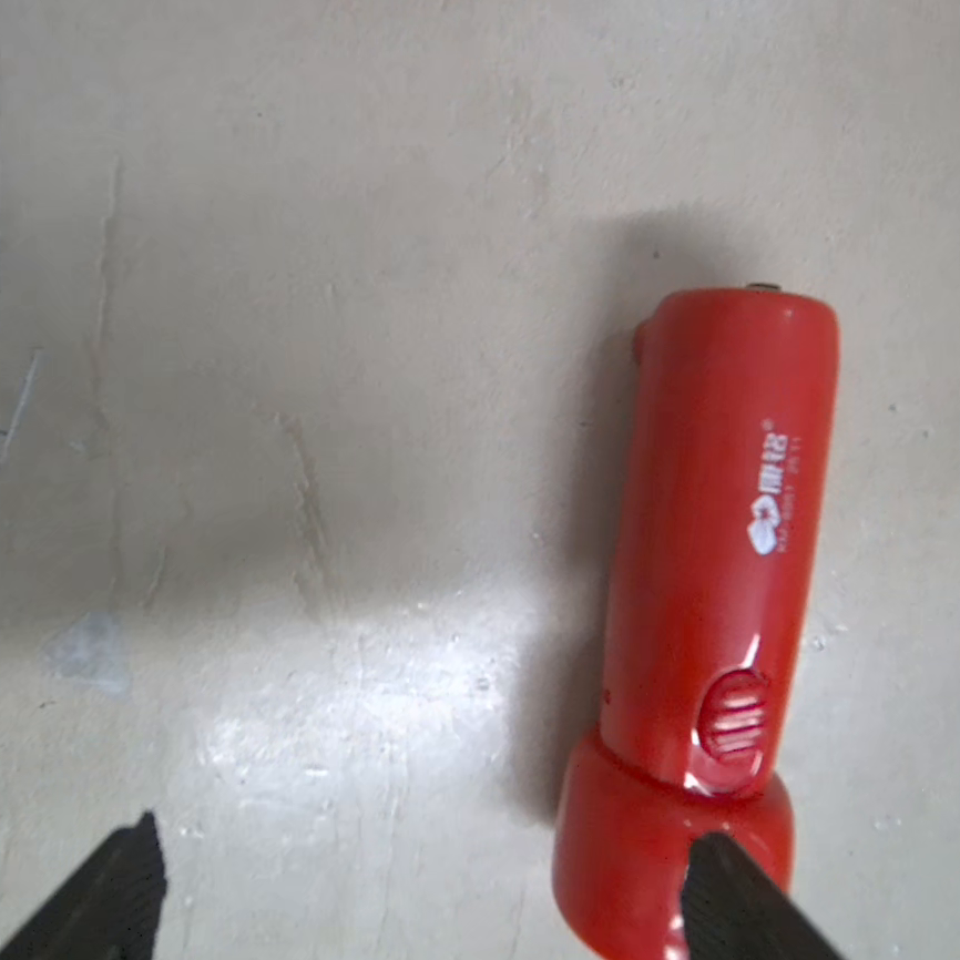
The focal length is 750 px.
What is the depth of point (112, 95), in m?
0.14
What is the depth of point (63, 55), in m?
0.14
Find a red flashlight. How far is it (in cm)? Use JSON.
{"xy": [739, 351], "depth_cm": 13.3}
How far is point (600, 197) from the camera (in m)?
0.16
